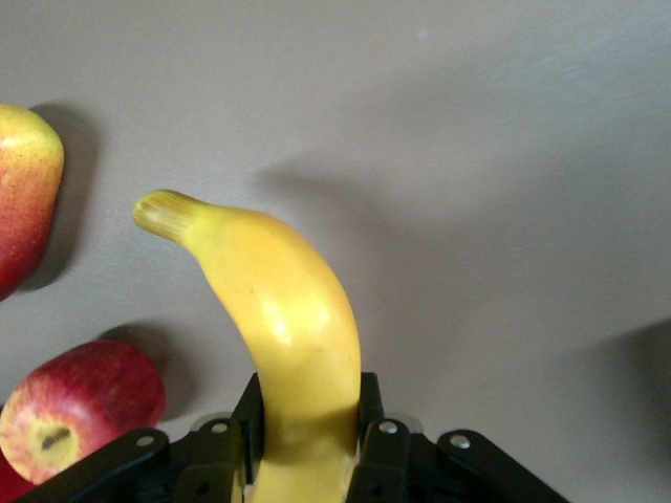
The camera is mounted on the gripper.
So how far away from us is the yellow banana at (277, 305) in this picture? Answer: 13.1 centimetres.
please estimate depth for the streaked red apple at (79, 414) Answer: 19.1 centimetres.
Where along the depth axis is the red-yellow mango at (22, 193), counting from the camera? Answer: 19.7 centimetres.
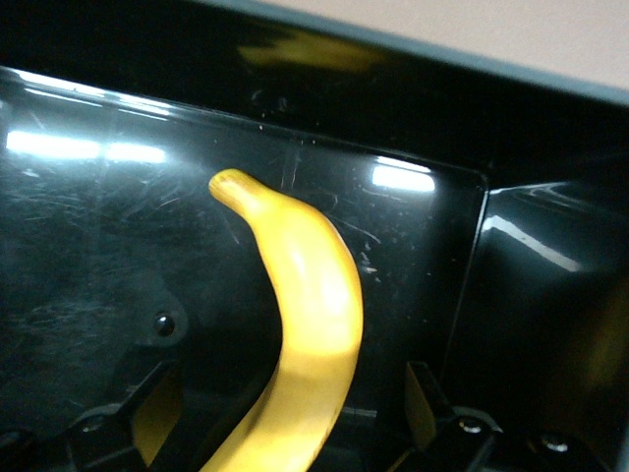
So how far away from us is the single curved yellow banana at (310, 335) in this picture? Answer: 15.7 centimetres.
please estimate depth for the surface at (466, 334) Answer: 19.0 centimetres.
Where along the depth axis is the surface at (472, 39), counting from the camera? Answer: 18.7 centimetres.
